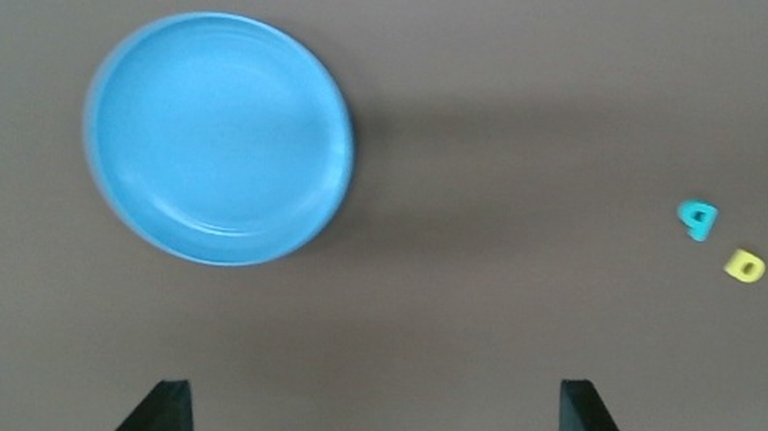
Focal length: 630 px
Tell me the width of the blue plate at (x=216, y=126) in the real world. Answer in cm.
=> Around 20.0 cm.
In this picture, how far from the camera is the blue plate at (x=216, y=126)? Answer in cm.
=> Around 48.5 cm.
